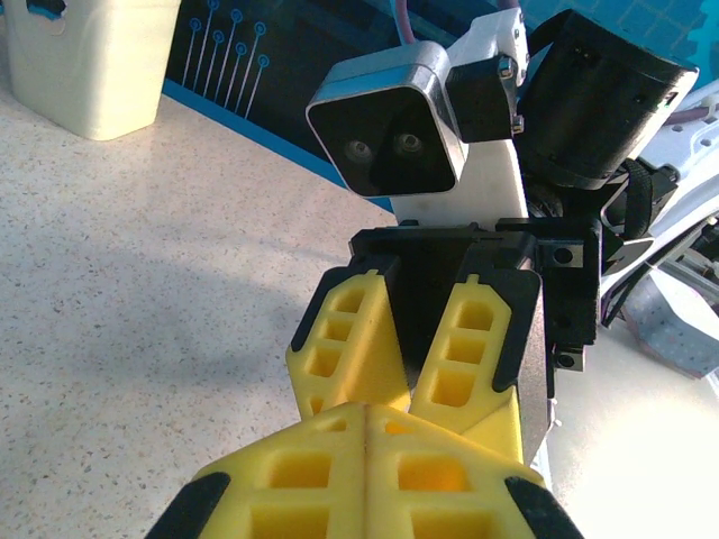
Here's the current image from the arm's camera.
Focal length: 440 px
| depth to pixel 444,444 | 7.2 centimeters |
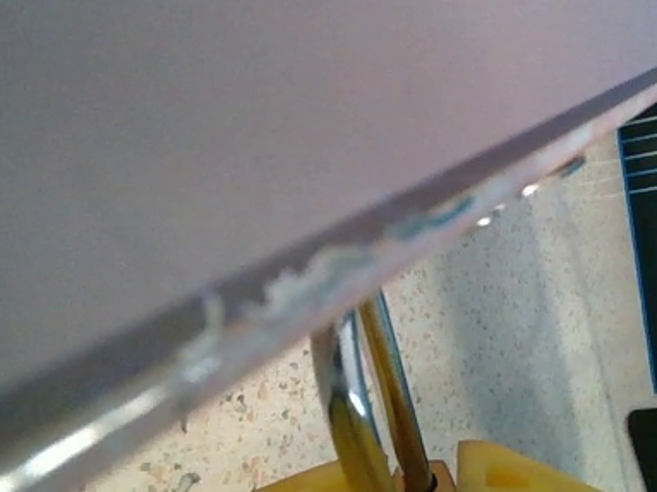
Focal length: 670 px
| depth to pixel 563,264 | 39.5 centimeters |
